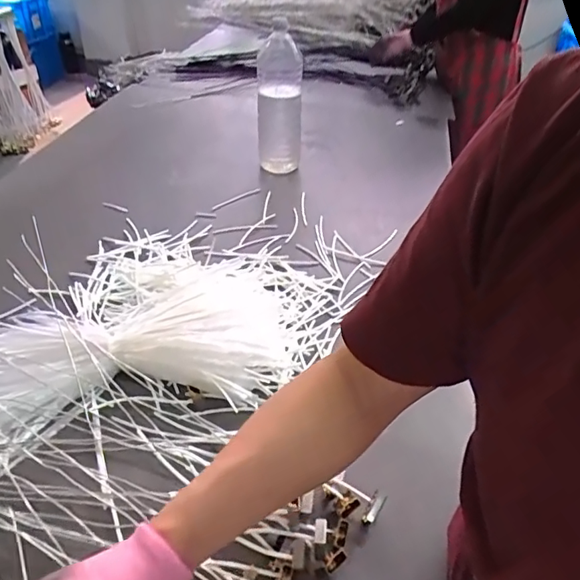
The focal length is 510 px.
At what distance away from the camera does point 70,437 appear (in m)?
0.621

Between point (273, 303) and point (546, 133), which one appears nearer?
point (546, 133)

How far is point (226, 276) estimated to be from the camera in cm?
79.2

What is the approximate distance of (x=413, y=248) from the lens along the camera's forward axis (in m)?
0.346

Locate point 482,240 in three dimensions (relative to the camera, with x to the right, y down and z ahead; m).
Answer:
(0.108, -0.028, 0.285)

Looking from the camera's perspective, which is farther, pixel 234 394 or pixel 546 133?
pixel 234 394

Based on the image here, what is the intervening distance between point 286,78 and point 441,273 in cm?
87.1

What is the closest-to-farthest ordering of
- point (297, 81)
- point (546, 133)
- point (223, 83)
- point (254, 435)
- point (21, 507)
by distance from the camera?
point (546, 133) → point (254, 435) → point (21, 507) → point (297, 81) → point (223, 83)

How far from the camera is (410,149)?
1441mm

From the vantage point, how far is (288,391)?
0.421 metres

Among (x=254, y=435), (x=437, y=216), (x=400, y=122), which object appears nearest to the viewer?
(x=437, y=216)

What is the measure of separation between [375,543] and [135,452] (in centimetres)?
29.3

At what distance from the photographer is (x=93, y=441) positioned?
611 mm

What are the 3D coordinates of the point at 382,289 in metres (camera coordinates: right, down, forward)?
(0.068, 0.000, 0.370)

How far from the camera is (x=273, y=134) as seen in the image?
110.3 centimetres

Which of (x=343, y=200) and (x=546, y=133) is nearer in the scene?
(x=546, y=133)

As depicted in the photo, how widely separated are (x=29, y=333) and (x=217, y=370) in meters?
0.282

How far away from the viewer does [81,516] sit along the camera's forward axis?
1.780 feet

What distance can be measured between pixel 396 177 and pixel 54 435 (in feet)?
3.337

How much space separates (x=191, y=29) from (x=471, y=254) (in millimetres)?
2208

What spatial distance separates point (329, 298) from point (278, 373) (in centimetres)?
19.5

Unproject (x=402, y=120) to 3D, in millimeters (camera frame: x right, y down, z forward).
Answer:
(331, -497, 1492)

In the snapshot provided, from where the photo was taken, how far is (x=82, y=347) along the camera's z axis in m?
0.682
